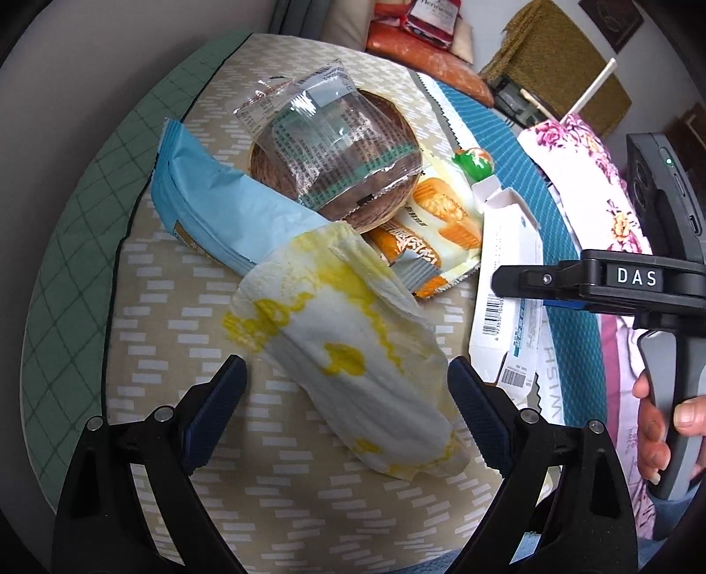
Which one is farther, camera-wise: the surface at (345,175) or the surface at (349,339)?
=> Ranking the surface at (345,175) and the surface at (349,339) by depth, the farther comes out as the surface at (345,175).
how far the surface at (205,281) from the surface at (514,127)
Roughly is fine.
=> The surface at (514,127) lies at a distance from the surface at (205,281) of about 1.80 metres.
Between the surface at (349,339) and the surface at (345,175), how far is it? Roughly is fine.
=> The direct distance between the surface at (345,175) and the surface at (349,339) works out to 0.09 metres.
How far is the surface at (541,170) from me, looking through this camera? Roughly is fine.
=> Looking through the camera, the surface at (541,170) is about 0.64 metres away.
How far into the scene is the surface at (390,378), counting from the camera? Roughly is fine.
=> In camera coordinates, the surface at (390,378) has a depth of 0.10 metres.
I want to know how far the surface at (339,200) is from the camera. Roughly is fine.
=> In camera coordinates, the surface at (339,200) has a depth of 0.15 metres.
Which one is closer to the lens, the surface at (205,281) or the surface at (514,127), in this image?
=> Of the two, the surface at (205,281) and the surface at (514,127), the one nearest the camera is the surface at (205,281).
